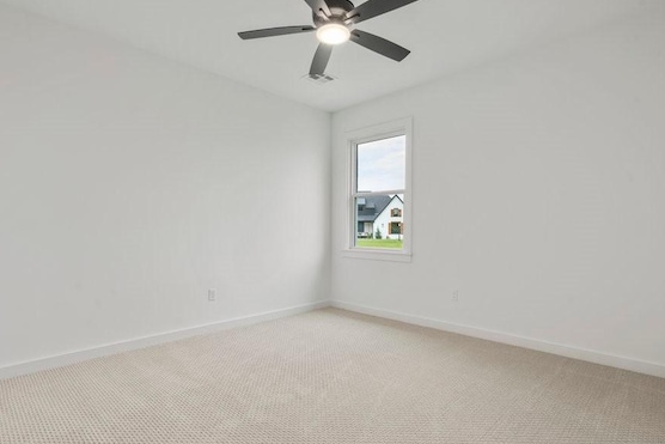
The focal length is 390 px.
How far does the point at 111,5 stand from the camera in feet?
8.91

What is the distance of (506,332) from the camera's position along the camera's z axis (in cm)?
353

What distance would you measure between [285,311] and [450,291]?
6.12 ft

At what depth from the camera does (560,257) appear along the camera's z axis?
10.6ft

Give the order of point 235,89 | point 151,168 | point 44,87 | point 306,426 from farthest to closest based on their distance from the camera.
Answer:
point 235,89
point 151,168
point 44,87
point 306,426

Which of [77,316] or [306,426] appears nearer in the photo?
[306,426]

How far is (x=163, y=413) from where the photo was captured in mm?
2165

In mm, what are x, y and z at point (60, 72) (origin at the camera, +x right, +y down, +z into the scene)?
(-2049, -1124, 2915)

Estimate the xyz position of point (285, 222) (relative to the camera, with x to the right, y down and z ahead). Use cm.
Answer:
(-56, 0, 459)

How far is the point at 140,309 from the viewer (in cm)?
336

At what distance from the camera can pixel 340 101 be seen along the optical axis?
468cm

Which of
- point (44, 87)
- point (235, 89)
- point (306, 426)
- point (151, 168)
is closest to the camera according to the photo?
point (306, 426)

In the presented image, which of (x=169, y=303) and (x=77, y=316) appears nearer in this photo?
(x=77, y=316)

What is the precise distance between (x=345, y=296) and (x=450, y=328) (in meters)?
1.45

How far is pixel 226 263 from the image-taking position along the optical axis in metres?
4.00

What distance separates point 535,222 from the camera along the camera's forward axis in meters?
3.37

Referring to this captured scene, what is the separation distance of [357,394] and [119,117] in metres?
2.86

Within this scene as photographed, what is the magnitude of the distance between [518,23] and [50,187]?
145 inches

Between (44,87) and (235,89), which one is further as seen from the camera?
(235,89)

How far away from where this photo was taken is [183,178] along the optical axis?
3654mm

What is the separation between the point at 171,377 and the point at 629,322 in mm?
3337

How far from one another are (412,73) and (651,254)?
2.49 m

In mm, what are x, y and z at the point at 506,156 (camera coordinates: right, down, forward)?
(1565, -591, 3550)
